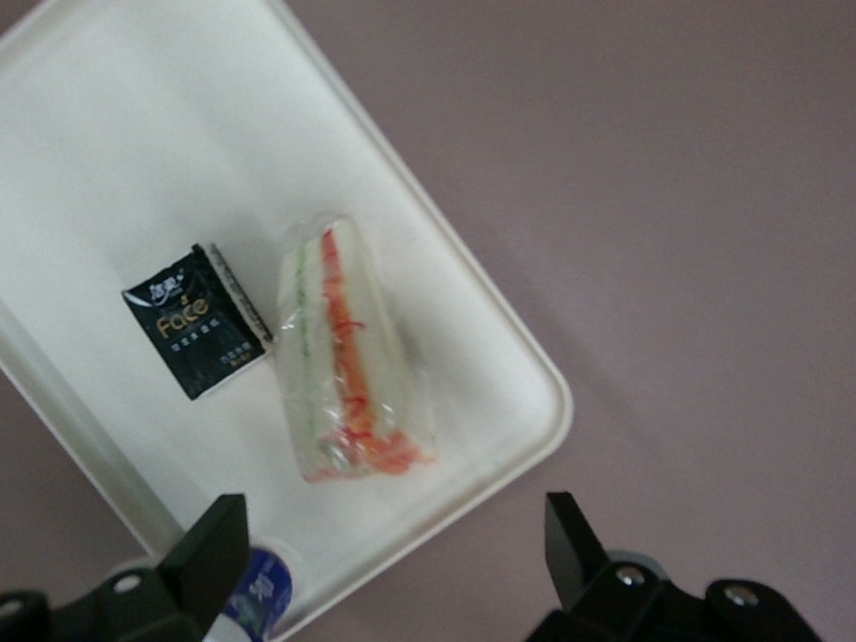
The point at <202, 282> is 2.9 centimeters above the work surface.
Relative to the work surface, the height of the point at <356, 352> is 7.1 centimeters.
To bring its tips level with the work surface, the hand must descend 15.8 centimeters.
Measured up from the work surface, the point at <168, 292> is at 3.0 centimeters.
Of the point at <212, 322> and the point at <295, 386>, the point at <295, 386> is higher.
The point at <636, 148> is 0.0 centimeters above the work surface.
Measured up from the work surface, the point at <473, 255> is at 0.0 centimeters.
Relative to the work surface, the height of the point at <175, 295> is 3.0 centimeters.
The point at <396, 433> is 7.8 centimeters above the work surface.
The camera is 30.8 centimeters above the work surface.
